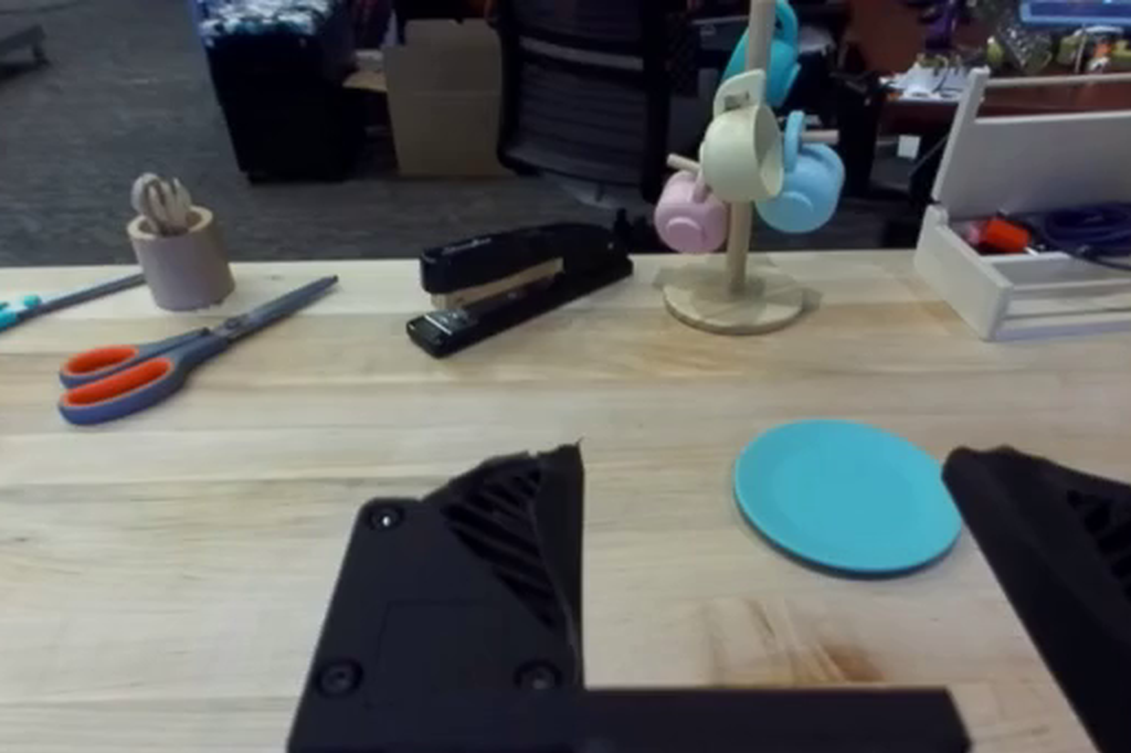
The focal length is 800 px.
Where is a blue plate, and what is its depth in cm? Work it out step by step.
Pixel: (842, 495)
Opposite edges: (739, 461), (957, 533)
Size in the image = sqrt((957 - 739)**2 + (533 - 461)**2) = 230 px
Real size ~ 11.2 cm
Depth = focal length * real size / size in the image = 800 * 11.2 / 230 = 39.0 cm
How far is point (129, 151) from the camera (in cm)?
337.8
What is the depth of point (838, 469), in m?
0.436
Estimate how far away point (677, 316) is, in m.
0.580
